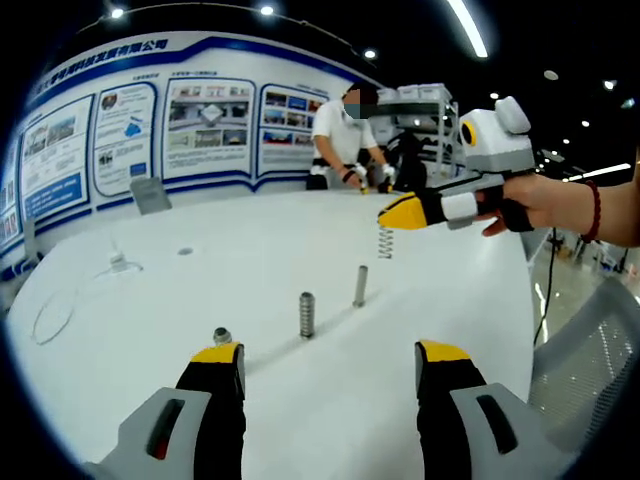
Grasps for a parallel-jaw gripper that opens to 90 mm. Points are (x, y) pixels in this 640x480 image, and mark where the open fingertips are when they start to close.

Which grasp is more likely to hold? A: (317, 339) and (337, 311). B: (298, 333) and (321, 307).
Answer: B

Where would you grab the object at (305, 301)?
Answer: [[296, 332], [316, 305]]

